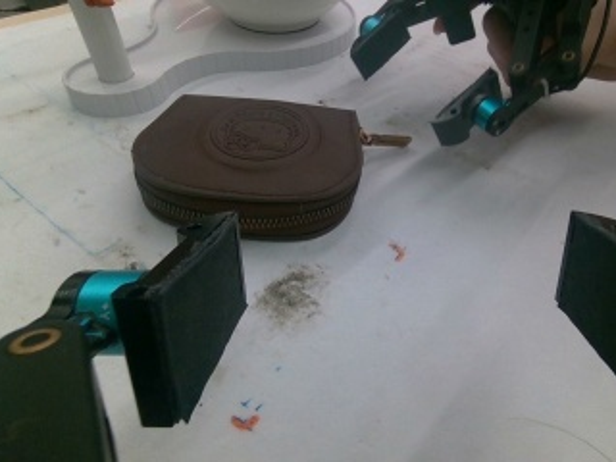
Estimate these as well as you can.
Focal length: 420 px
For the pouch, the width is 10 cm.
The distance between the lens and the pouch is 20 cm.
